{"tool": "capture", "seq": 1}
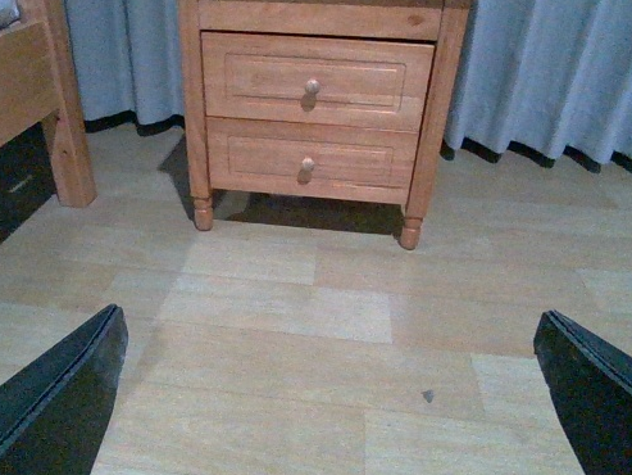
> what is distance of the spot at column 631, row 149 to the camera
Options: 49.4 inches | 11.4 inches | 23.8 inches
49.4 inches
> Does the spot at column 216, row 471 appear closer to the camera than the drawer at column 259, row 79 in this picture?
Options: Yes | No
Yes
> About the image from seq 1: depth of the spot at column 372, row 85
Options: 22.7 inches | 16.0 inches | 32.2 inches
32.2 inches
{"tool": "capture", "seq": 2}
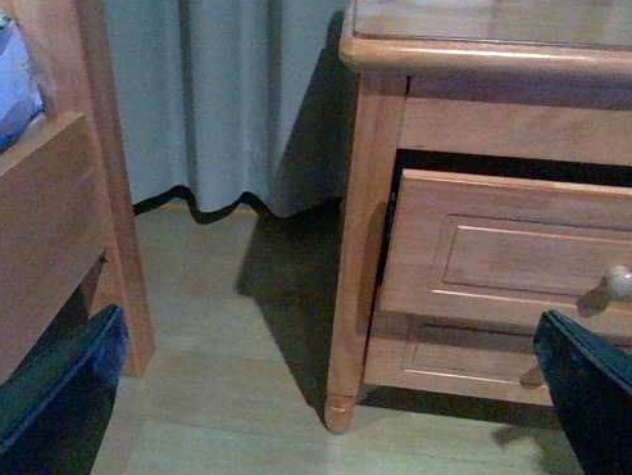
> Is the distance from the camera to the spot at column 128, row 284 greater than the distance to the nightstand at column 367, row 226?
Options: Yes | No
Yes
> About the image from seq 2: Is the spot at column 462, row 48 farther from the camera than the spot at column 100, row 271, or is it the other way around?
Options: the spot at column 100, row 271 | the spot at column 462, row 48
the spot at column 100, row 271
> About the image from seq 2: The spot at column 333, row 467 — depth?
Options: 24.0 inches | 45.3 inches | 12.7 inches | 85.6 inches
24.0 inches
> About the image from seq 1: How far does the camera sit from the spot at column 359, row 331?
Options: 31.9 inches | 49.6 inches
31.9 inches
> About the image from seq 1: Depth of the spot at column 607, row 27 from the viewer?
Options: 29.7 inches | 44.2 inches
44.2 inches
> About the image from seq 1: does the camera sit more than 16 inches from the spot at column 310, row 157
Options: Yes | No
Yes
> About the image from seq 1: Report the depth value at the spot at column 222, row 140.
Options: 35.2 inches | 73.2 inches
35.2 inches
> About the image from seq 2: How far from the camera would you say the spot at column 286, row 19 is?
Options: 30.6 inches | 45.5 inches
30.6 inches
